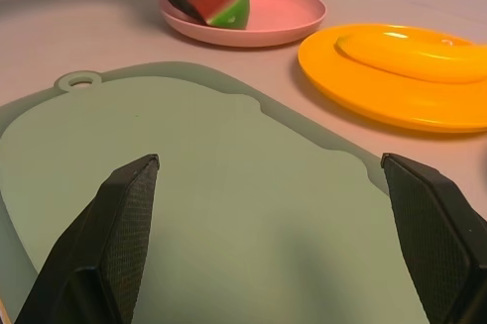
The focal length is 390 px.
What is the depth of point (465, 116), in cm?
28.1
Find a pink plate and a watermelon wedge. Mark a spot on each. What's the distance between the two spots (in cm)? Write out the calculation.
Pink plate: at (287, 15), depth ≈ 45.4 cm
Watermelon wedge: at (222, 0), depth ≈ 40.7 cm
Difference in the image plane ≈ 7.3 cm
Depth difference = 45.4 - 40.7 = 4.7 cm
Distance = sqrt(difference in the image plane^2 + depth difference^2) = sqrt(7.3^2 + 4.7^2) = 8.7 cm
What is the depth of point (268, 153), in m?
0.251
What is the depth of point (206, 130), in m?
0.267
